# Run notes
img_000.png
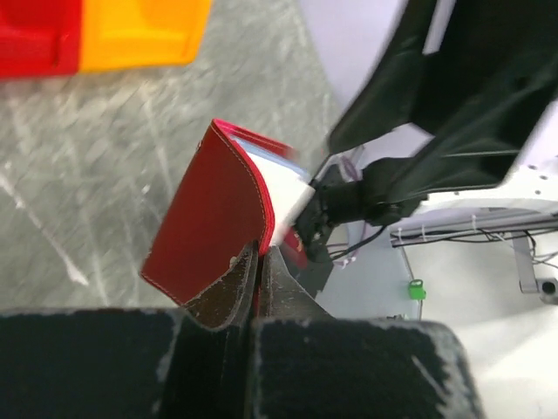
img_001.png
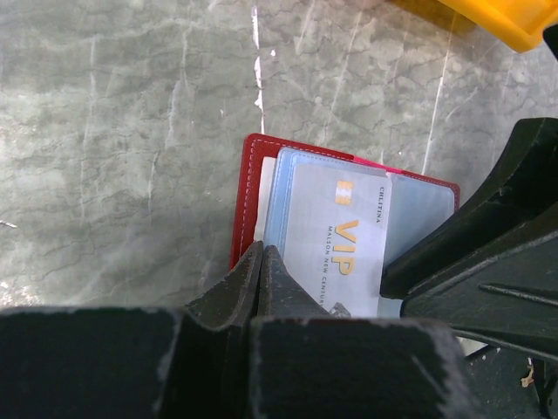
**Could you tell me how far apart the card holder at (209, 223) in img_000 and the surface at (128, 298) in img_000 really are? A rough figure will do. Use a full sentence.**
The actual distance between the card holder at (209, 223) in img_000 and the surface at (128, 298) in img_000 is close to 6 in.

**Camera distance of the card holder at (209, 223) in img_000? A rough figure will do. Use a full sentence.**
Relative to the camera, the card holder at (209, 223) in img_000 sits at a depth of 6 in.

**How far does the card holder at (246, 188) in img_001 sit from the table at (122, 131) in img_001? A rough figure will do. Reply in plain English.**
Straight-line distance, the table at (122, 131) in img_001 to the card holder at (246, 188) in img_001: 2 in.

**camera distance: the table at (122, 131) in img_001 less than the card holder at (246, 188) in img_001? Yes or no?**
yes

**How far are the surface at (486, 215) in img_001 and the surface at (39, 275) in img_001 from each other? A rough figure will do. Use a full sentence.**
A straight line from the surface at (486, 215) in img_001 to the surface at (39, 275) in img_001 would be 8 in long.

